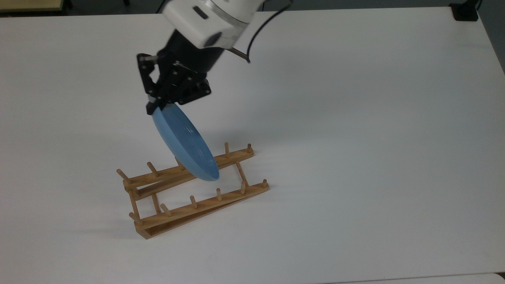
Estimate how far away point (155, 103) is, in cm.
57.2
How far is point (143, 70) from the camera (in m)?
0.517
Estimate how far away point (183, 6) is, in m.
0.426
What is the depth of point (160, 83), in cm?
54.9
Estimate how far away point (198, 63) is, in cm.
50.4
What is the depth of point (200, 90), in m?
0.575
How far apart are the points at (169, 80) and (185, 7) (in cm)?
13.9
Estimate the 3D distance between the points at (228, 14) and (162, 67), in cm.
13.7
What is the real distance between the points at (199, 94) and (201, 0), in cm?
16.9
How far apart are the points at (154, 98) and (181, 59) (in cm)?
10.2
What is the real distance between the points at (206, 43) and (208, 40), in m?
0.007
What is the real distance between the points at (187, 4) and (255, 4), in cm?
9.0
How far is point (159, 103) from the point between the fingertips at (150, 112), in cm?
2.7
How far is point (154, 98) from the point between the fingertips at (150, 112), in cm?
3.7
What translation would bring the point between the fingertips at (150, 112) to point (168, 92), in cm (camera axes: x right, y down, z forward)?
3.4, -3.1, -1.8
